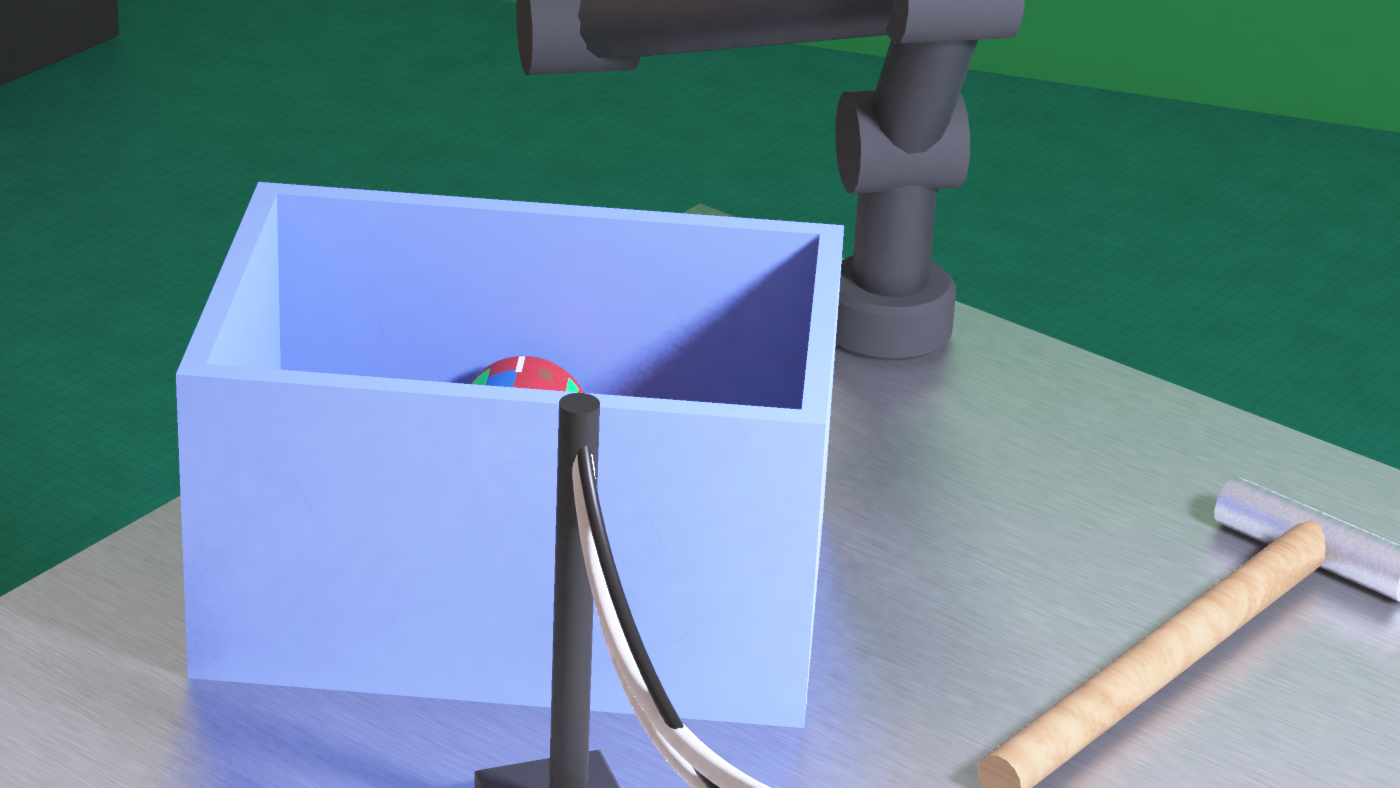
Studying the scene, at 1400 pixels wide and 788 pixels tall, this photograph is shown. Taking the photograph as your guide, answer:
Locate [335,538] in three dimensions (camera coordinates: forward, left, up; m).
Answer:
(1.604, 0.172, -0.068)

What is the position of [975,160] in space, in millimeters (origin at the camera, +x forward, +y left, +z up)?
(4229, -343, 290)

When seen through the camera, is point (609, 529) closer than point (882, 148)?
Yes

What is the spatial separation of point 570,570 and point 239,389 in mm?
201

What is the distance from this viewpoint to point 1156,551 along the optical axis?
1788 millimetres

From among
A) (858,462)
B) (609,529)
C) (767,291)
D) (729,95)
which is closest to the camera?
(609,529)

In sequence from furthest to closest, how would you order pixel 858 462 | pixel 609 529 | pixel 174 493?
pixel 174 493
pixel 858 462
pixel 609 529

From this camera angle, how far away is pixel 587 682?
150.3cm

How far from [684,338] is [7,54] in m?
2.701

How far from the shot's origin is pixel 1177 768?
5.322ft

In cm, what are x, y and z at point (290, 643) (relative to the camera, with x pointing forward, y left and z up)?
(163.6, 19.7, -12.0)

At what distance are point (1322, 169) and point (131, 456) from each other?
1582 mm

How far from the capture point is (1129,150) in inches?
168.22

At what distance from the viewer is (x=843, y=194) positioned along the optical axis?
4132 mm

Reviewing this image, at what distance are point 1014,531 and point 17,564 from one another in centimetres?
176.7

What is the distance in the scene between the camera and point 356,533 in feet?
5.256

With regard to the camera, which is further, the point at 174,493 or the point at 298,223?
the point at 174,493

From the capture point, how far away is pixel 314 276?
1.750 m

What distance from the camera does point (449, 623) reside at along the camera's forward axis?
162.3 cm

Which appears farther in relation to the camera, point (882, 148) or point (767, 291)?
point (882, 148)

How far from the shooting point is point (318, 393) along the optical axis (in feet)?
5.135

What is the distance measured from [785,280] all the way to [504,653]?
0.249 m

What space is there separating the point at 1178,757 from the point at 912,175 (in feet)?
1.369
